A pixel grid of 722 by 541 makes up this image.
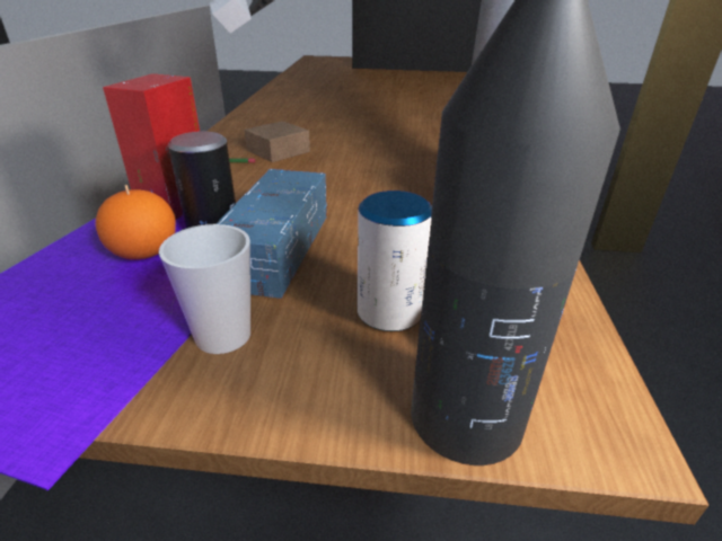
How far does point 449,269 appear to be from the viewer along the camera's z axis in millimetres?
264

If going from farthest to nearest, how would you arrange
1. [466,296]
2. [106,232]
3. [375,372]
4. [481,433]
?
[106,232] > [375,372] > [481,433] > [466,296]

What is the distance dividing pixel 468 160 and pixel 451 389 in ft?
0.495

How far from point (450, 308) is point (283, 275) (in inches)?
10.06

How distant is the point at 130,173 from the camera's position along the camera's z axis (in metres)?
0.617

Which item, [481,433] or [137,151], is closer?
[481,433]

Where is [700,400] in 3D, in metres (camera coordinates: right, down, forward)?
(0.860, 0.330, 1.192)

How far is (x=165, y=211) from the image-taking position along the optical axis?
535mm

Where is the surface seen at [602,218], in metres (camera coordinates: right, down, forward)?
(0.901, -0.195, 1.751)

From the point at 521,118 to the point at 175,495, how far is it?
40.51 inches

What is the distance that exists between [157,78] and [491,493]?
0.602 meters

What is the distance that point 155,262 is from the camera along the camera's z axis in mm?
551

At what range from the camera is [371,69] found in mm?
1572

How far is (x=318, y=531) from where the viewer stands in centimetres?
90.8

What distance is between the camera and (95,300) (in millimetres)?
488

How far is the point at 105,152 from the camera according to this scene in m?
1.207

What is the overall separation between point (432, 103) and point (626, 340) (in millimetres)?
889

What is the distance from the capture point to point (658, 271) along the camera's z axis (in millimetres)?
1697

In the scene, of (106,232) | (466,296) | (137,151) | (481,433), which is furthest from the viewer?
(137,151)

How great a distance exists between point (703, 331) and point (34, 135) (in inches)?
71.88

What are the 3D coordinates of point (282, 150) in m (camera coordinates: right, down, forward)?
(-0.140, -0.214, 0.838)

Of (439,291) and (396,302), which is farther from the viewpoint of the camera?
(396,302)
